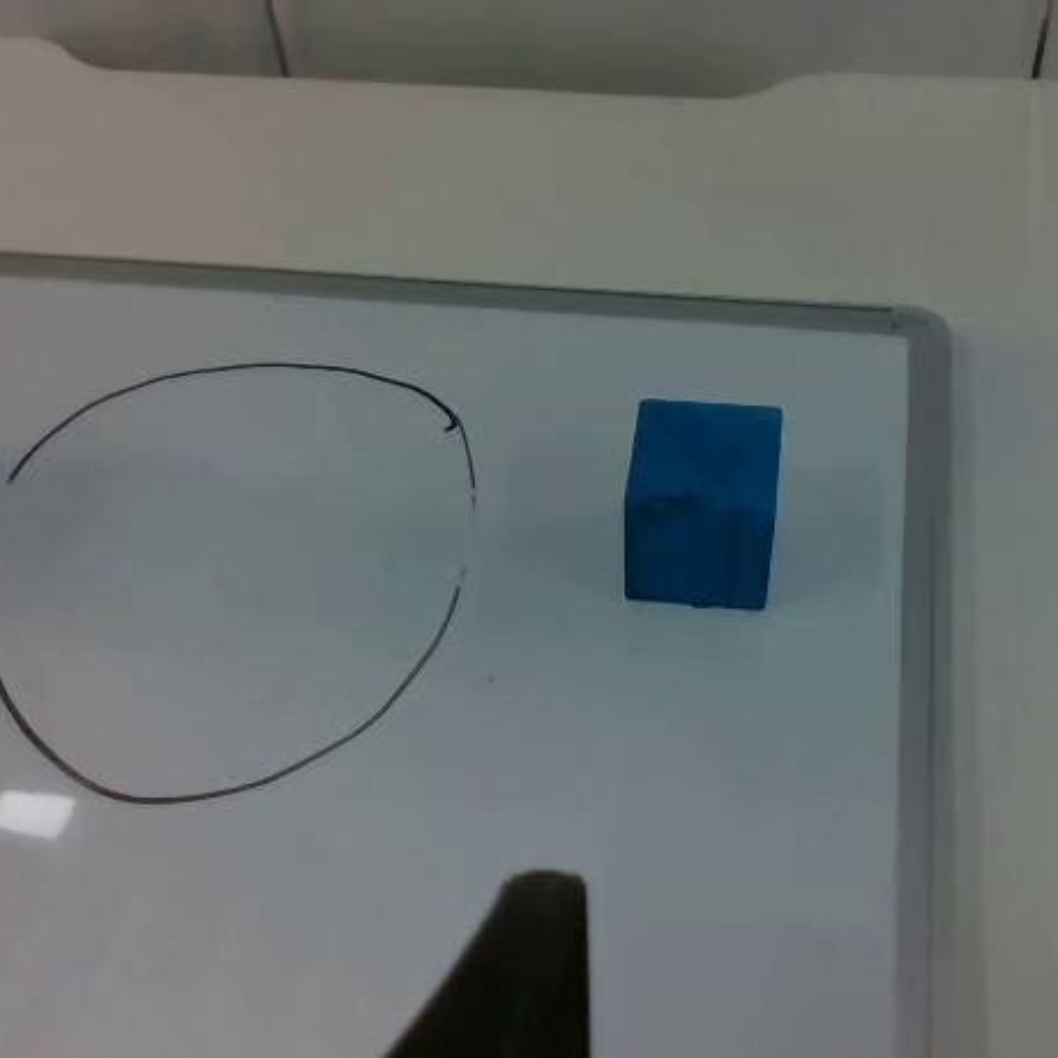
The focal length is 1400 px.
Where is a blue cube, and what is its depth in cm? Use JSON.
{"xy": [706, 459], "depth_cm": 45.6}
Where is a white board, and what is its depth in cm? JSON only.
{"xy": [229, 554], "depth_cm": 50.3}
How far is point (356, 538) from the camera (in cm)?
50.8
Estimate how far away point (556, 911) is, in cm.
10.8
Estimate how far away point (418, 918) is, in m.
0.408
